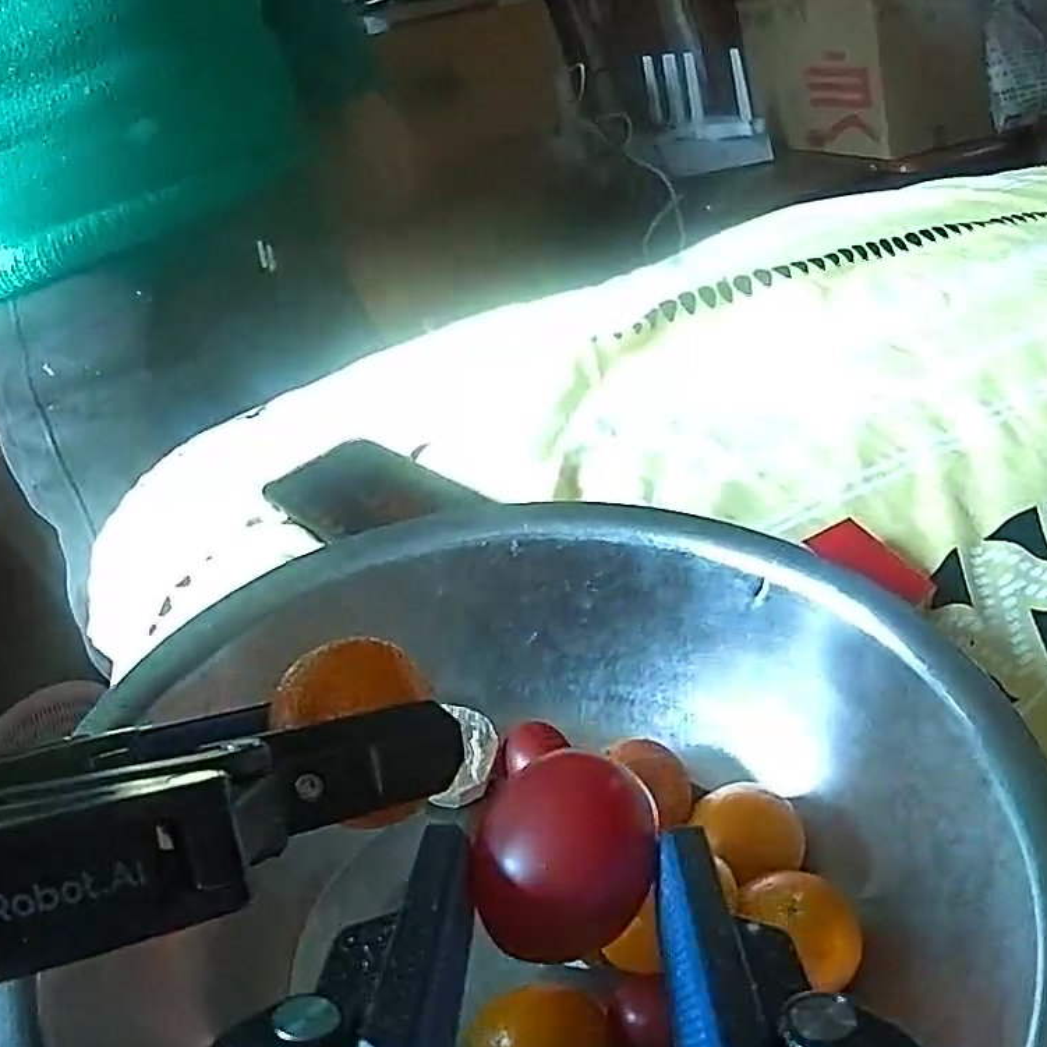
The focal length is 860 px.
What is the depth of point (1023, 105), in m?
1.389
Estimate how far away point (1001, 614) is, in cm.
34.3
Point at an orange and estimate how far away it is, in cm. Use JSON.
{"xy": [809, 908], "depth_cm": 22.8}
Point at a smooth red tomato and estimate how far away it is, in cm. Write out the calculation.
Location: (568, 832)
Endpoints: (558, 961), (567, 748)
Size in the image = √((567 − 558)² + (961 − 748)²) = 213 px
True size ≈ 3.0 cm
Distance = focal length × true size ÷ size in the image = 860 × 3.0 ÷ 213 = 12.1 cm
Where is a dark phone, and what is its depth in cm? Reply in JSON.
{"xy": [358, 485], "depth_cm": 47.7}
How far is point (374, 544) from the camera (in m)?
0.298
